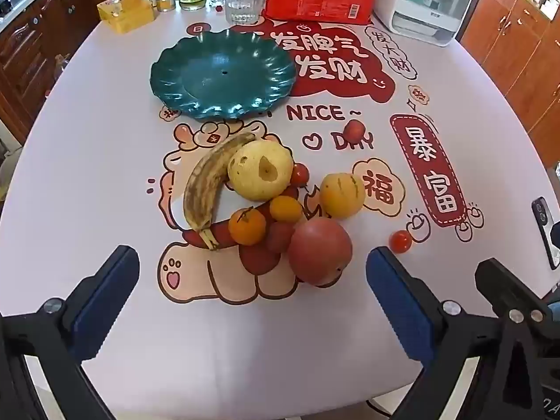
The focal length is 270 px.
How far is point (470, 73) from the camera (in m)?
0.546
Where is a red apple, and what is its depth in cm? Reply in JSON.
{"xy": [318, 251], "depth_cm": 23.3}
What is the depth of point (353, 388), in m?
0.208
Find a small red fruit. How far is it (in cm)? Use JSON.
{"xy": [399, 242], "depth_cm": 27.9}
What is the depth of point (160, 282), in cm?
26.7
